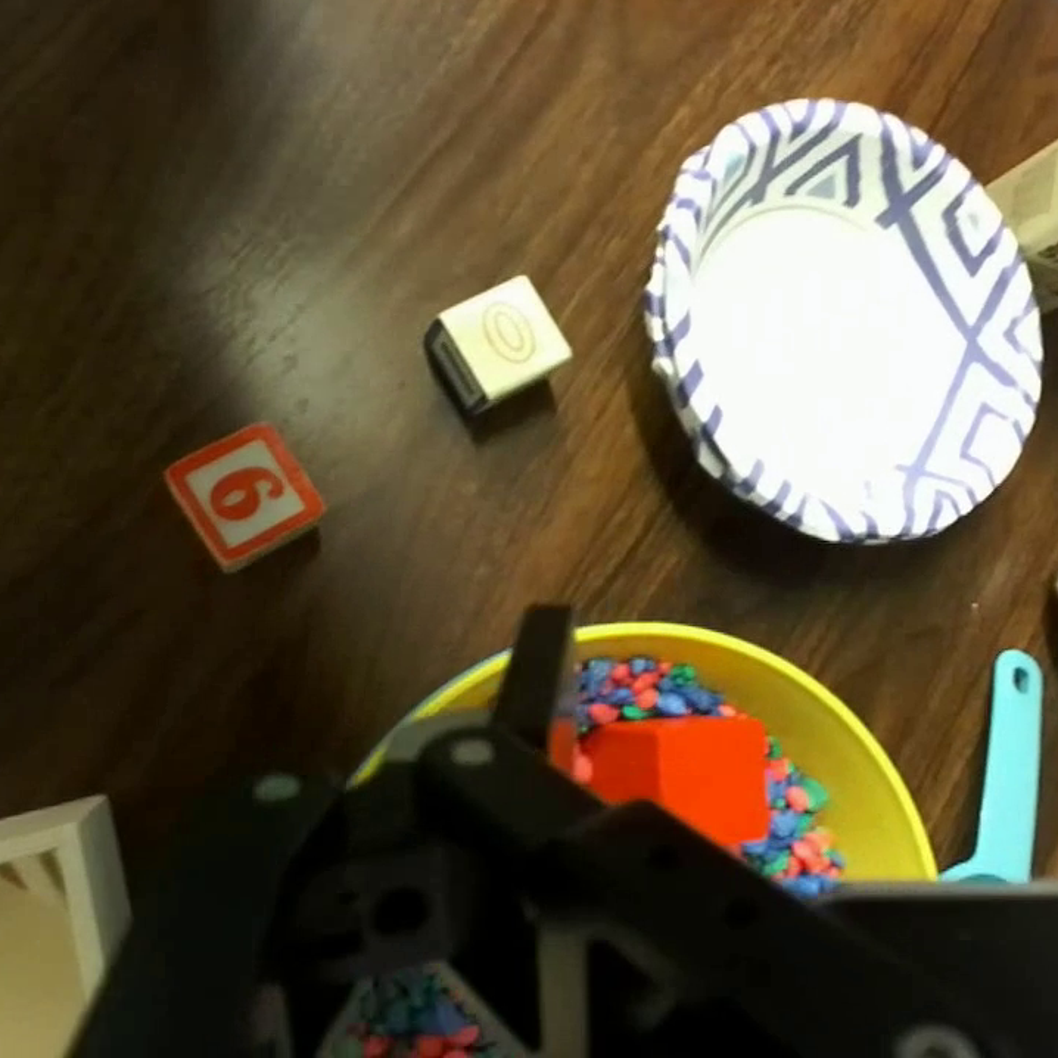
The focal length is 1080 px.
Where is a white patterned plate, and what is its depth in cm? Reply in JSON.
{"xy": [839, 289], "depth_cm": 39.3}
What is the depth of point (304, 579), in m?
0.320
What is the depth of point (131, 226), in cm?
31.4
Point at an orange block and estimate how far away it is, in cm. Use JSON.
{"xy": [682, 765], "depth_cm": 25.7}
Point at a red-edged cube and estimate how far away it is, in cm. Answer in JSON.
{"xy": [243, 492], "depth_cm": 28.7}
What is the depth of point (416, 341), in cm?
34.1
